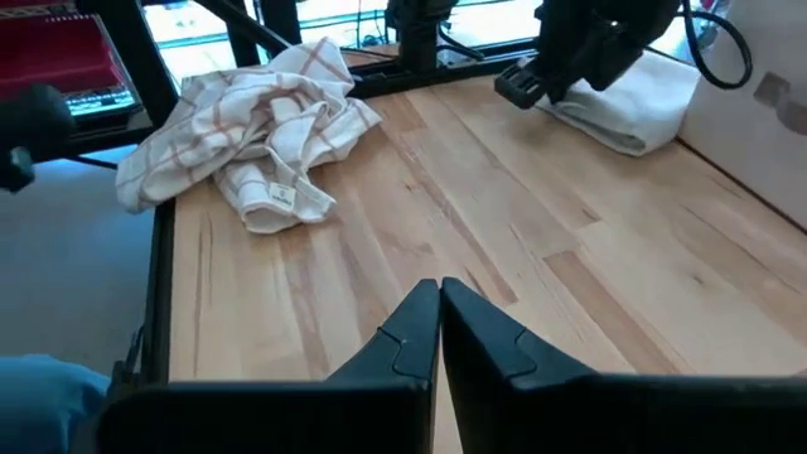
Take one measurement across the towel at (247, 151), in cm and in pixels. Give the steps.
True size: about 29.9 cm
Endpoints: (117, 190), (374, 113)
Apparent size = sqrt((374 - 117)^2 + (190 - 113)^2) = 268 px
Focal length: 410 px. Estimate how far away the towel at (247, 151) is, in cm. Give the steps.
Distance = focal length * true size / apparent size = 410 * 29.9 / 268 = 45.7 cm
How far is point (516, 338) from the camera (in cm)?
7.0
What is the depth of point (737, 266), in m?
0.357
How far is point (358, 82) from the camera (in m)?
0.590
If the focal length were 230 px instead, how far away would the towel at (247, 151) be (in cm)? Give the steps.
Distance = focal length * true size / apparent size = 230 * 29.9 / 268 = 25.7 cm
